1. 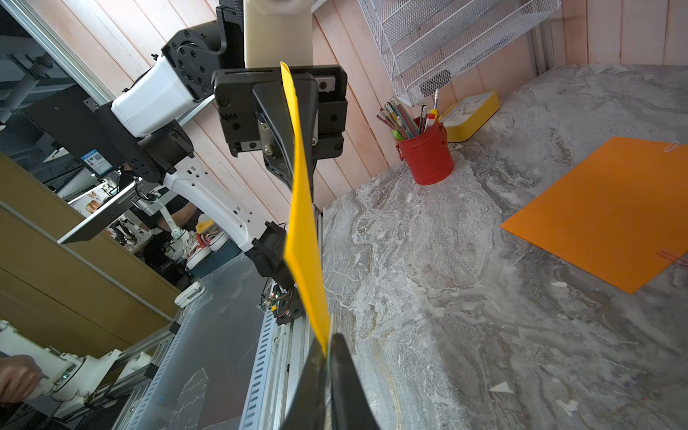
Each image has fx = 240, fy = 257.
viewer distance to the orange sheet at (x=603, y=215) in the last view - 30 cm.
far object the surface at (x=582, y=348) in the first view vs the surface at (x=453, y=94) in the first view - The surface at (x=453, y=94) in the first view.
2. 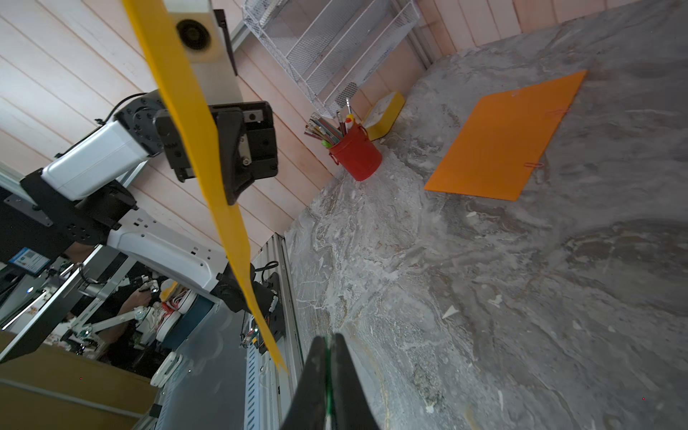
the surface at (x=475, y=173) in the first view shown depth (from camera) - 49 cm.
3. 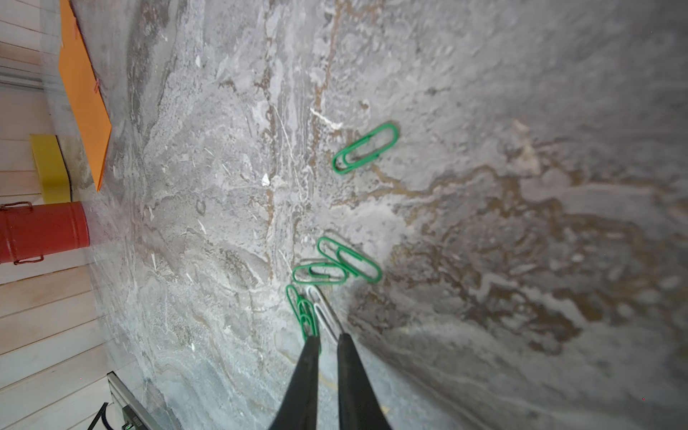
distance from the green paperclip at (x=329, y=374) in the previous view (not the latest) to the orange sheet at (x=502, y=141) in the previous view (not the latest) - 42 cm.
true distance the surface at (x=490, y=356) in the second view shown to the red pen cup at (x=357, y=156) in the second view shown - 44 cm.
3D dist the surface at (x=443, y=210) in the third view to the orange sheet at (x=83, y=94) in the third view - 48 cm.
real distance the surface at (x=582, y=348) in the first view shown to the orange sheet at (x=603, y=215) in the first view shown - 17 cm.
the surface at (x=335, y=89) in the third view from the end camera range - 16 cm.
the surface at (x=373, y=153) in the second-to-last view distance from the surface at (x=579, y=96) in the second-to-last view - 36 cm.
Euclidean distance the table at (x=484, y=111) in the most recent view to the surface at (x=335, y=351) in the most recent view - 10 cm.
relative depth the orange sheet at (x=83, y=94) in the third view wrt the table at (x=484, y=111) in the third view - 27 cm.
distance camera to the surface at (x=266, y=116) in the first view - 15 cm.
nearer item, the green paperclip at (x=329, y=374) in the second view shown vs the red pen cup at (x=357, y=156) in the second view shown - The green paperclip.
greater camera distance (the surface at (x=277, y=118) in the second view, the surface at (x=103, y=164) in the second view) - The surface at (x=277, y=118) in the second view.
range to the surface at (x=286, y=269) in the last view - 12 cm.
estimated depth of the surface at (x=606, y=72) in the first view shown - 47 cm.
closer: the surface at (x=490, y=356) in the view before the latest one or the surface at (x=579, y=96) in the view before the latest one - The surface at (x=490, y=356) in the view before the latest one.
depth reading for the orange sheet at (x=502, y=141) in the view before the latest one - 37 cm.
